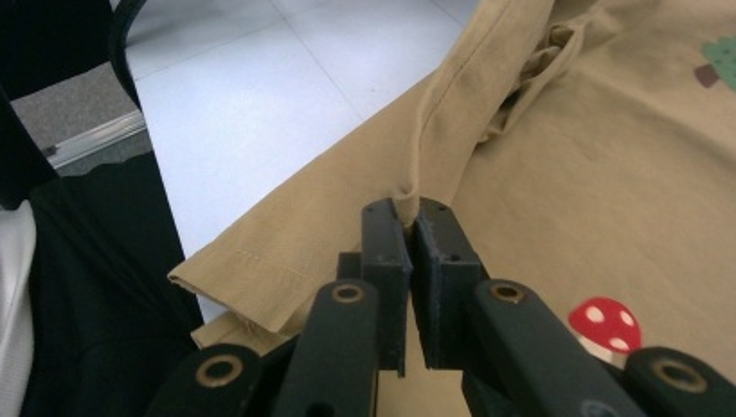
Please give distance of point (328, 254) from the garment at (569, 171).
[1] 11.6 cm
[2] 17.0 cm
1
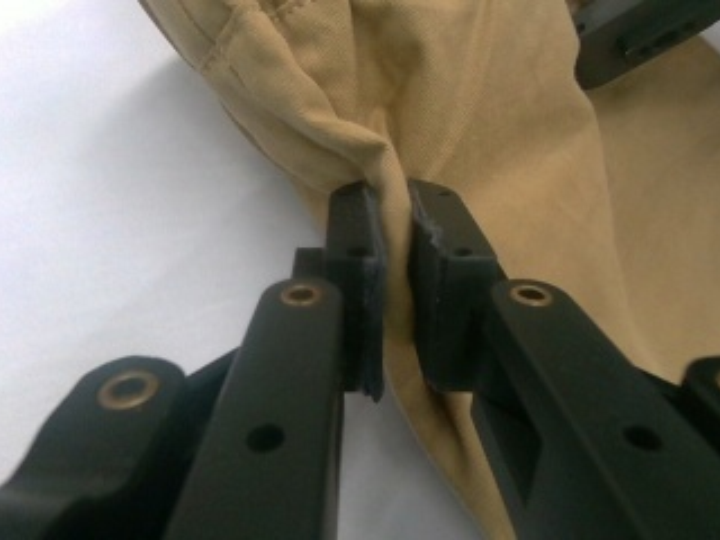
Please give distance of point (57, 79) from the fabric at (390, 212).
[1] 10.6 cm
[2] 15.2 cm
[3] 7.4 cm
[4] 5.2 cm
1
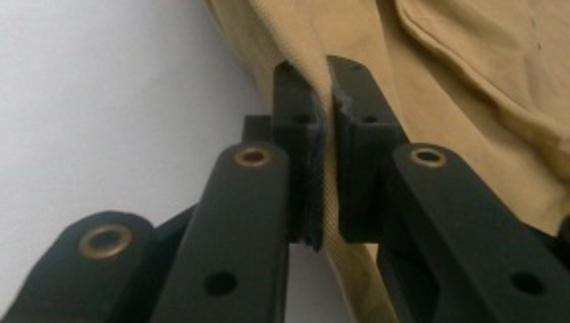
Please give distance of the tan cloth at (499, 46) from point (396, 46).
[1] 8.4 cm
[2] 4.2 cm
2
